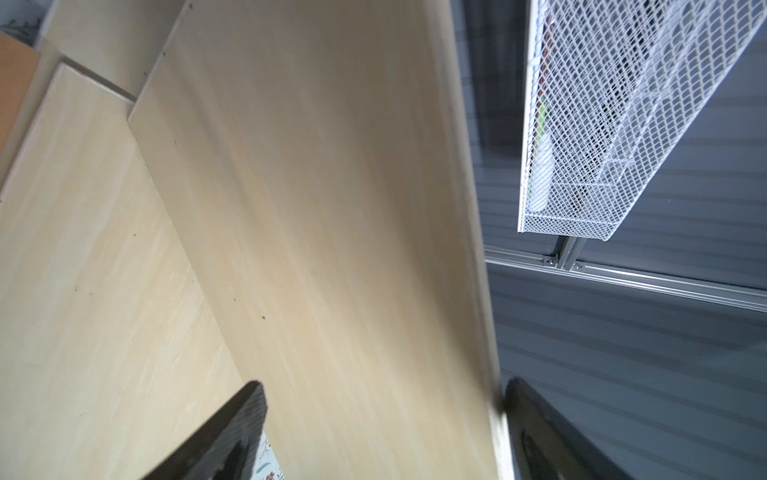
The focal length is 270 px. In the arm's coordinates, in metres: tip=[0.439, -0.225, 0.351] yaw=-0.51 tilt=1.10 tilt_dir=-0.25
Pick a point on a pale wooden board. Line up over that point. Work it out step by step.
Pale wooden board: at (118, 372)
Spot straight below the gripper: (83, 266)
Error right in the image ≈ 0.005 m
Error up in the image ≈ -0.101 m
Image right, in the arm's axes = (cos(yaw), sin(yaw)) = (cos(-0.51), sin(-0.51)) = (0.873, -0.488)
Image up, in the arm's axes = (-sin(yaw), cos(yaw)) = (0.488, 0.873)
Move = error right × image right + error up × image up = 0.005 × (0.873, -0.488) + (-0.101) × (0.488, 0.873) = (-0.045, -0.091) m
New position = tip + move = (0.439, -0.225) + (-0.045, -0.091) = (0.394, -0.316) m
Distance to move = √((-0.045)² + (-0.091)²) = 0.102 m
Lined up to begin with (within 0.02 m)? 0.102 ≥ 0.02, so no
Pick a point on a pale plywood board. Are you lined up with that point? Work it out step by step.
Pale plywood board: at (110, 35)
Spot straight below the gripper: (83, 266)
Error right in the image ≈ 0.049 m
Error up in the image ≈ 0.174 m
Image right, in the arm's axes = (cos(yaw), sin(yaw)) = (cos(-0.51), sin(-0.51)) = (0.873, -0.488)
Image up, in the arm's axes = (-sin(yaw), cos(yaw)) = (0.488, 0.873)
Move = error right × image right + error up × image up = 0.049 × (0.873, -0.488) + 0.174 × (0.488, 0.873) = (0.128, 0.128) m
New position = tip + move = (0.439, -0.225) + (0.128, 0.128) = (0.567, -0.097) m
Distance to move = √(0.128² + 0.128²) = 0.181 m
Lined up (within 0.02 m)? 0.181 ≥ 0.02, so no
